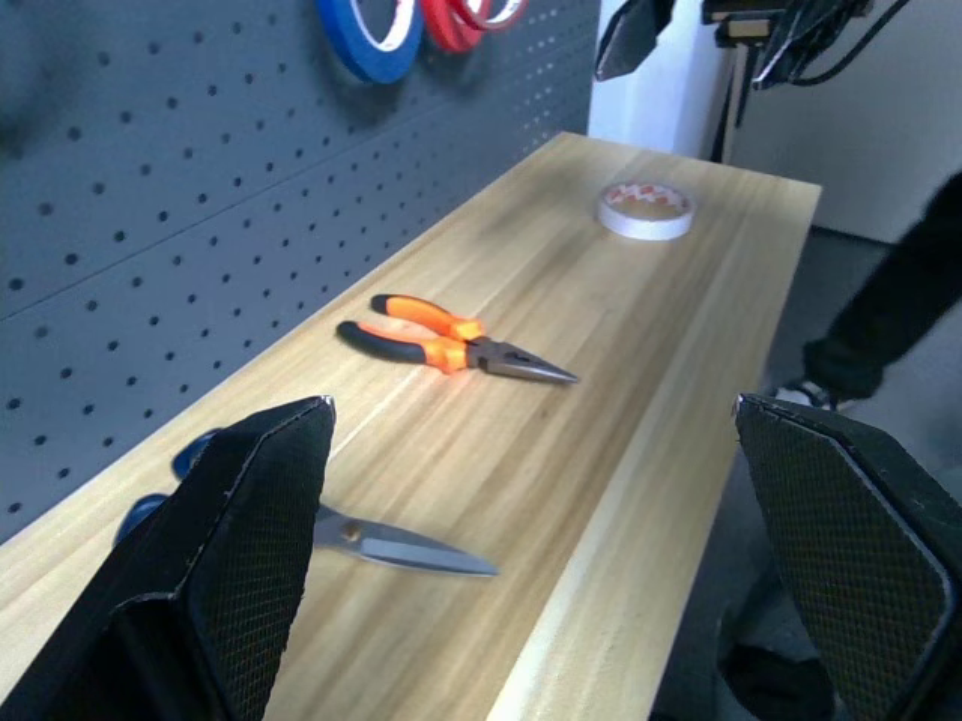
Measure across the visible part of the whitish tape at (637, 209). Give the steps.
Actual size ≈ 8.0 cm
Endpoints: (599, 204), (691, 217)
Apparent size = √((691 − 599)² + (217 − 204)²) = 93 px
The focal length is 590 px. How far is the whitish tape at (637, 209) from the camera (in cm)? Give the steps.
Distance from the camera = focal length × actual size / apparent size = 590 × 8.0 / 93 = 50.8 cm
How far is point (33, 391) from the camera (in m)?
0.27
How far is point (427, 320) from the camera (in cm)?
40.2
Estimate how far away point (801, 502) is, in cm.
8.3
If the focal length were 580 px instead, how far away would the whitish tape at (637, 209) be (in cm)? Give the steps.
Distance from the camera = focal length × actual size / apparent size = 580 × 8.0 / 93 = 49.9 cm
